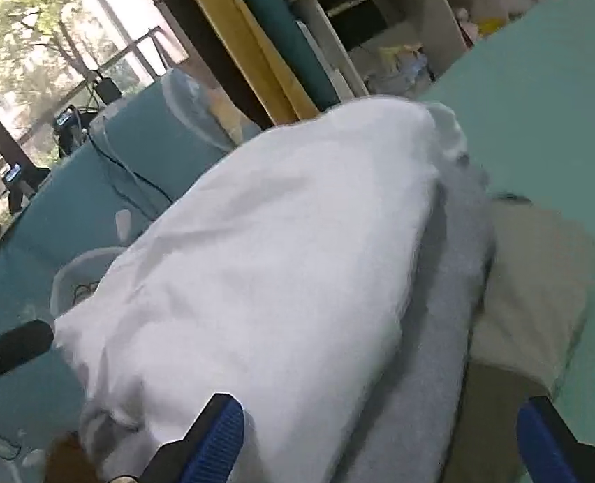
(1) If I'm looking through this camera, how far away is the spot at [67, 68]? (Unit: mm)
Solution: 2624 millimetres
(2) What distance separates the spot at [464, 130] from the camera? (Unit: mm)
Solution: 500 millimetres
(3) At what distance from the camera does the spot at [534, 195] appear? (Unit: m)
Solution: 0.348 metres
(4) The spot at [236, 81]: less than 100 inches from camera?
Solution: yes
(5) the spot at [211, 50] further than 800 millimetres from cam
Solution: yes
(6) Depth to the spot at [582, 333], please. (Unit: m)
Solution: 0.228 metres
